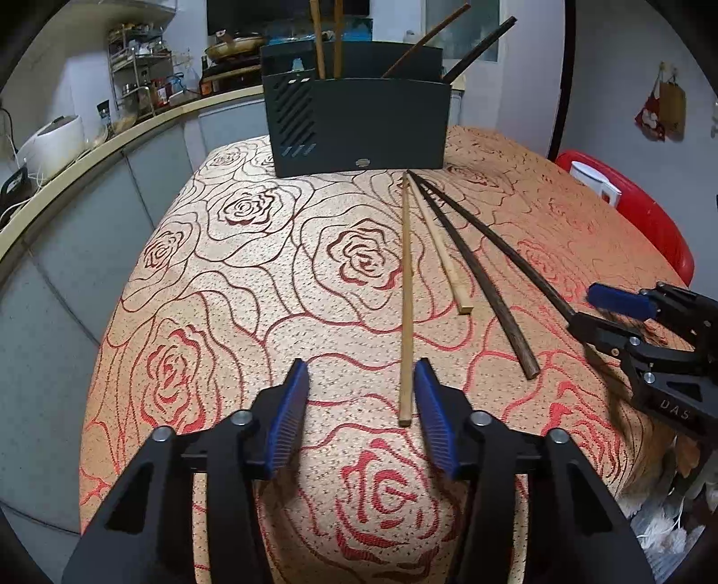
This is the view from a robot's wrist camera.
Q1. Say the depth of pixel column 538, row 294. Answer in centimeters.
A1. 16.3 cm.

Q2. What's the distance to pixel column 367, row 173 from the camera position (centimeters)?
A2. 29.7 cm.

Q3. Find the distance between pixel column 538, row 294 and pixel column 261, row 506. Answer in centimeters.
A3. 20.2 cm.

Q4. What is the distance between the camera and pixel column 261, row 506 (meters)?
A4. 0.084 m.

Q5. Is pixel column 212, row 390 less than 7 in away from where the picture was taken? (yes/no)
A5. Yes.

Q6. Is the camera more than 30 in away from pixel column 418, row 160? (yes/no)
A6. No.

